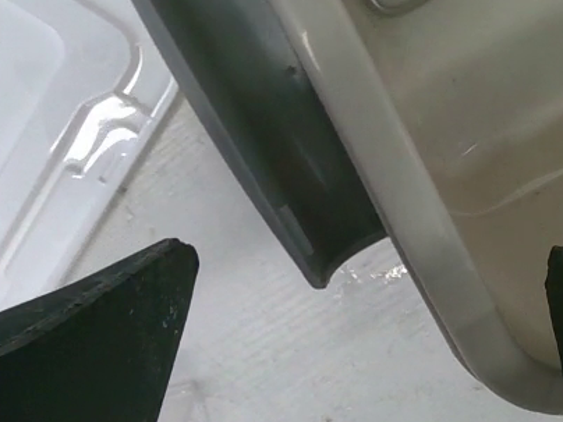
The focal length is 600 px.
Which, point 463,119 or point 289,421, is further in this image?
point 289,421

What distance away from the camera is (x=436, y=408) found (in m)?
0.30

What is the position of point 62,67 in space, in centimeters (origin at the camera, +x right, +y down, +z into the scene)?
(-8.5, -5.7, 25.3)

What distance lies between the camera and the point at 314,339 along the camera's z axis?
28.7 centimetres

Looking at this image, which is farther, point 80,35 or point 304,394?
point 304,394

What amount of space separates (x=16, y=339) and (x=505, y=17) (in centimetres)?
22.5

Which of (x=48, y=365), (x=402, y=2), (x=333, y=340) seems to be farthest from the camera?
(x=333, y=340)

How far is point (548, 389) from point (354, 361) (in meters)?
0.17

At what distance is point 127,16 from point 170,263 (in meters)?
0.14

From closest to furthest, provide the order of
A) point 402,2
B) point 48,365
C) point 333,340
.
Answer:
point 48,365 → point 402,2 → point 333,340

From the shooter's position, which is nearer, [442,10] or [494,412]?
[442,10]

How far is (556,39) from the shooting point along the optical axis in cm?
24.6

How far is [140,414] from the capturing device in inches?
5.03

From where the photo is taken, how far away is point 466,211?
0.870 feet

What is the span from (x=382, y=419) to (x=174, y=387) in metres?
0.10

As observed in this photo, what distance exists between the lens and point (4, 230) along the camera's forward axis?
27.2cm

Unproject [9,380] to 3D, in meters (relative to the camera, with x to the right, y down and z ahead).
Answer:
(-0.035, 0.022, 0.087)

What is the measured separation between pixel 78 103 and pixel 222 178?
6.3cm

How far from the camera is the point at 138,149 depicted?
260 mm

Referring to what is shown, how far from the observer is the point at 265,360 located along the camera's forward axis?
0.954 feet

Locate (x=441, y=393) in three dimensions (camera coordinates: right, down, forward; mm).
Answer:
(79, 91, 294)

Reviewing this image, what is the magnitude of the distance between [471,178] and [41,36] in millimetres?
186

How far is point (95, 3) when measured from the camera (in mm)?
246
